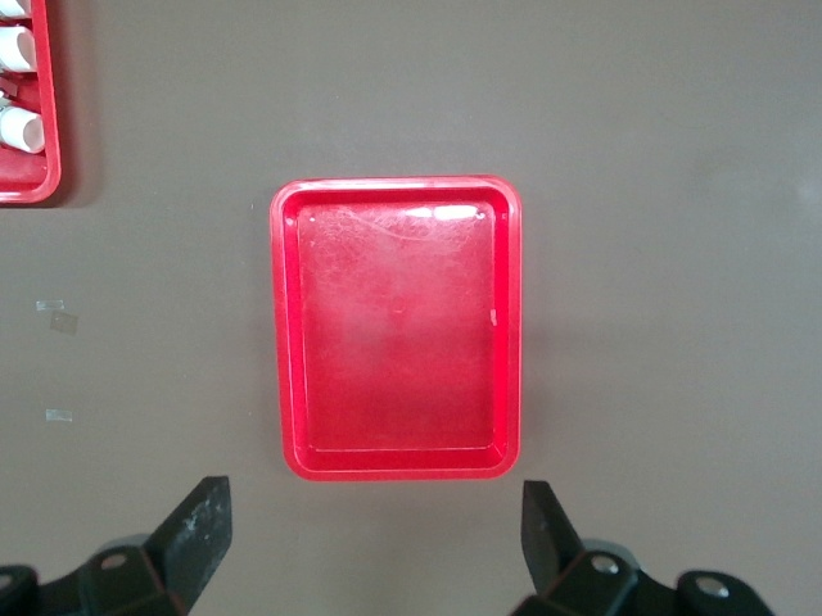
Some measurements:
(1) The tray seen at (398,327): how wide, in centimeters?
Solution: 26.6 centimeters
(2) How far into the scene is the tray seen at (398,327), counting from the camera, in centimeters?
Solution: The depth is 56.7 centimeters.
